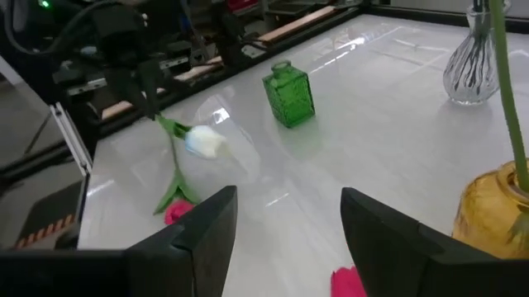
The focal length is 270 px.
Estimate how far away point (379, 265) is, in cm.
7.7
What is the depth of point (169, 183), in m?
0.39
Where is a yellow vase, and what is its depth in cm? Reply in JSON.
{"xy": [491, 225], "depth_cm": 15.4}
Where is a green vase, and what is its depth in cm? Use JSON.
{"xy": [287, 86], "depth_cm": 37.5}
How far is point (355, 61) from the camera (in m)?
0.51
